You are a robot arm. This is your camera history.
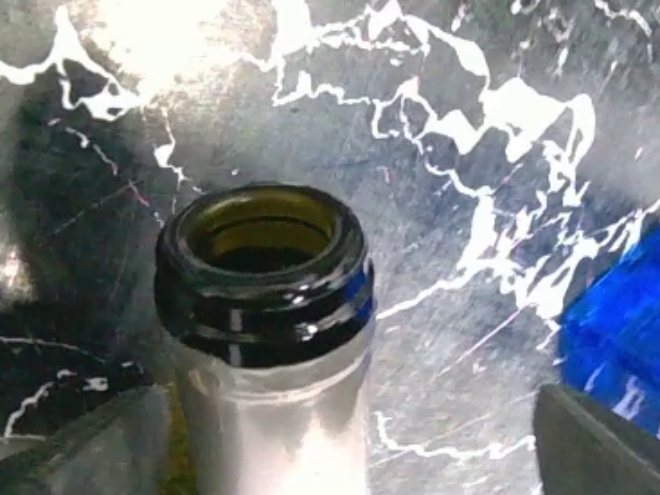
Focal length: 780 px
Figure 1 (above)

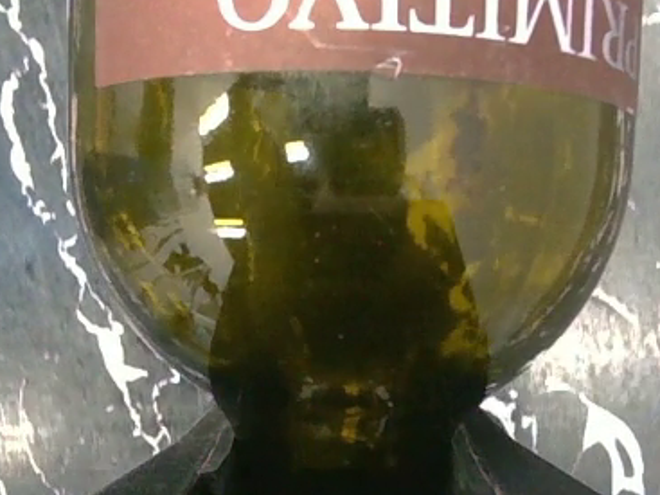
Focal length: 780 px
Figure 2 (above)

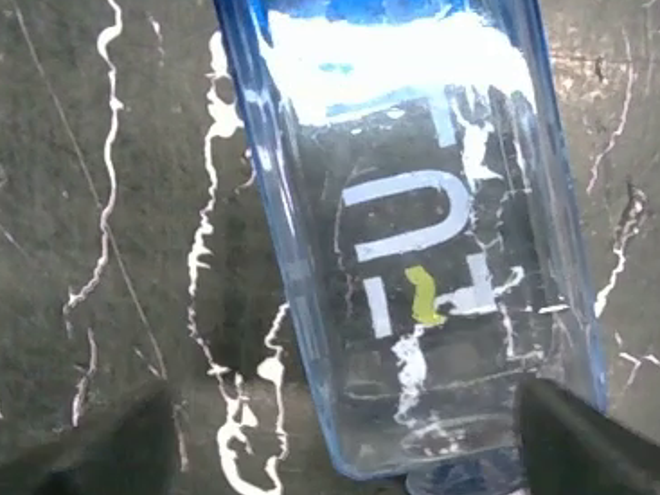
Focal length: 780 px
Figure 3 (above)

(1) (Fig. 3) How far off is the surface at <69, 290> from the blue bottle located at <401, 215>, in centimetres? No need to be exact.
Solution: 9 centimetres
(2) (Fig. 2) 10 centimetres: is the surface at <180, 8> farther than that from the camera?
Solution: no
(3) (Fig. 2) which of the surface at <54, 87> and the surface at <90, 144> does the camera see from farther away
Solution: the surface at <54, 87>
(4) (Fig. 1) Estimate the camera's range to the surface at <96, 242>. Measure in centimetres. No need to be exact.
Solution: 13 centimetres
